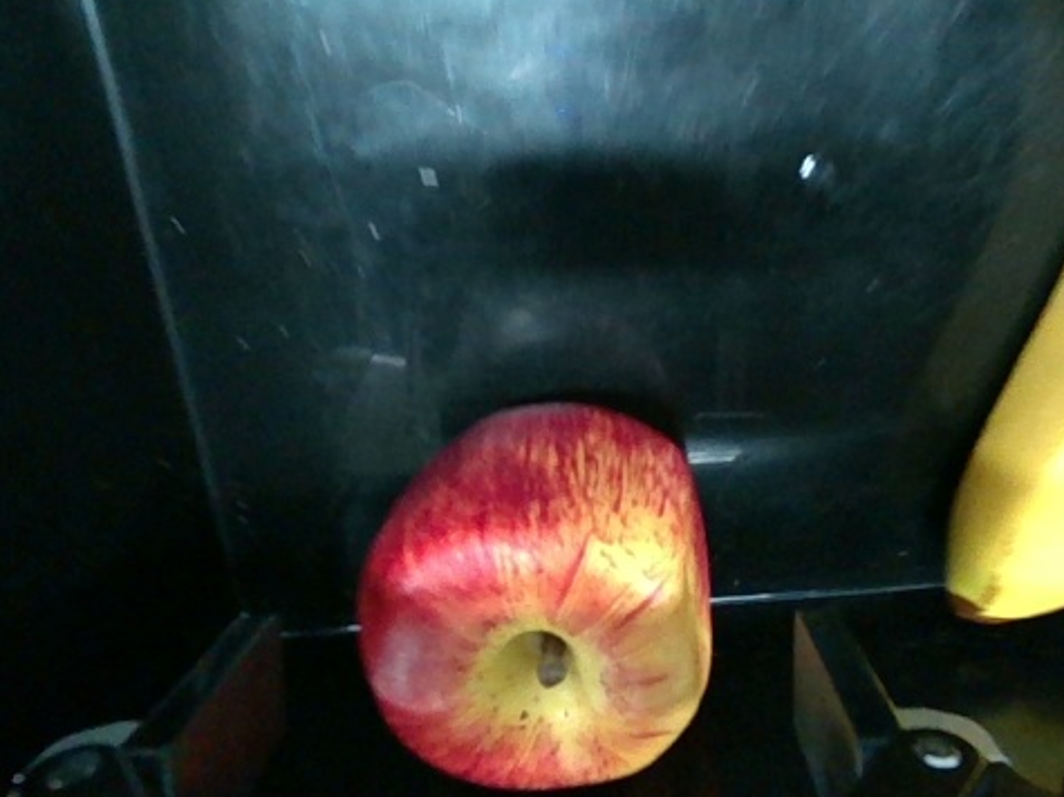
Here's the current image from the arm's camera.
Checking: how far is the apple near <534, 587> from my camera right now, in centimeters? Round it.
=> 15 centimeters
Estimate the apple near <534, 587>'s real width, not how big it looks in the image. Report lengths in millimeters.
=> 66 millimeters
